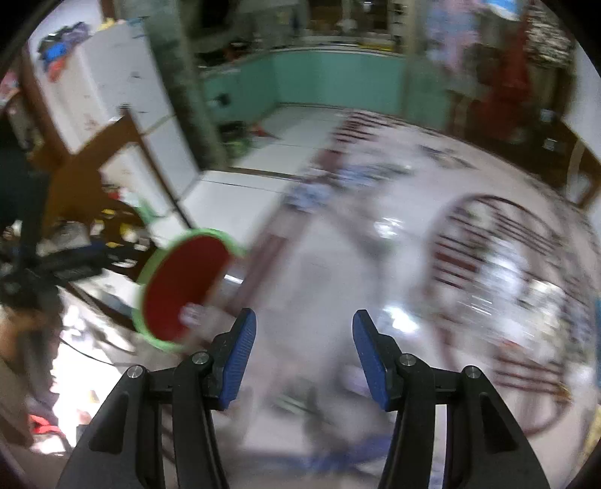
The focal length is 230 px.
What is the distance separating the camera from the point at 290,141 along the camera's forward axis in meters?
1.854

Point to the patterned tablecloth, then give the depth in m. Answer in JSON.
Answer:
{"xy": [338, 263], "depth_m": 0.283}

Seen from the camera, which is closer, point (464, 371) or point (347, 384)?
point (464, 371)

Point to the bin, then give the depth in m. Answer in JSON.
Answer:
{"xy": [184, 286], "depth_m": 0.492}

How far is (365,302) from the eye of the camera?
251mm

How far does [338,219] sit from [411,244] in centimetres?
10.9

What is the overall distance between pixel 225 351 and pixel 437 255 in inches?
11.42

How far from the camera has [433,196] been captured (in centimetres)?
33.7

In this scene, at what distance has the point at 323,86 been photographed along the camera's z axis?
204.4 centimetres

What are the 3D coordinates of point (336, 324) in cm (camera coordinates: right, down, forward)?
(3.8, 7.6, 24.1)

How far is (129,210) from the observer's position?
0.438 meters

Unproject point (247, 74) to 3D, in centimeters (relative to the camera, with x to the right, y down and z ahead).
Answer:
(-52.0, -172.2, 169.1)

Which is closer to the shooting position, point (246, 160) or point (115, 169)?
point (115, 169)

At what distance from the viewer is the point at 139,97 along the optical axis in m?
0.900

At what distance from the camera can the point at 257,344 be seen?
0.235m

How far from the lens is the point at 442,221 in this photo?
0.306 meters

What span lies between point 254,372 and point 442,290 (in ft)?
0.787

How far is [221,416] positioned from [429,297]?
27.1 centimetres

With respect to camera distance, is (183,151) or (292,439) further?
(183,151)
